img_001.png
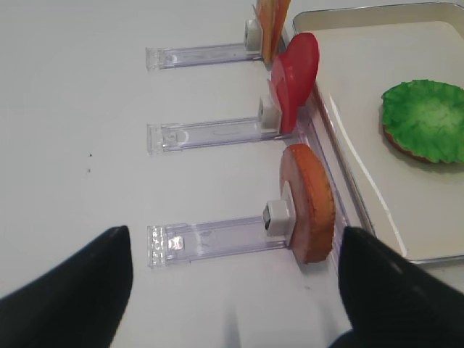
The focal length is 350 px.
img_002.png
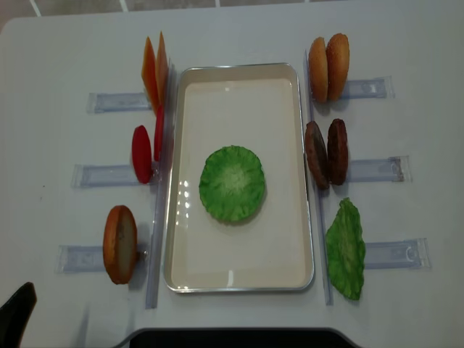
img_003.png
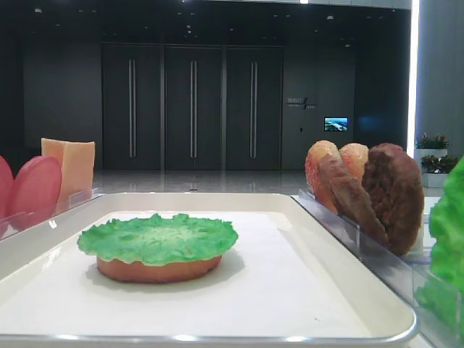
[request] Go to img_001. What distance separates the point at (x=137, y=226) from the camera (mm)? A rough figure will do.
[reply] 335 mm.
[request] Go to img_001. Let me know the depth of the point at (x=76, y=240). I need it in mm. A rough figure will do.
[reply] 328 mm.
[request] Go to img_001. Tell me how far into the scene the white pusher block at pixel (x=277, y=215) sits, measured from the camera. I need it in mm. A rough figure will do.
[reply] 294 mm.
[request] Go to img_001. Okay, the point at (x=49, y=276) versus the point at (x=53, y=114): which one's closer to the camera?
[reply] The point at (x=49, y=276).
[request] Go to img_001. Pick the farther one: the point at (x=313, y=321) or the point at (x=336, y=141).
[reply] The point at (x=336, y=141).
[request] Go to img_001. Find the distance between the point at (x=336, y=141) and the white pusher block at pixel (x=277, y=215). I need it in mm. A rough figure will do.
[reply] 131 mm.
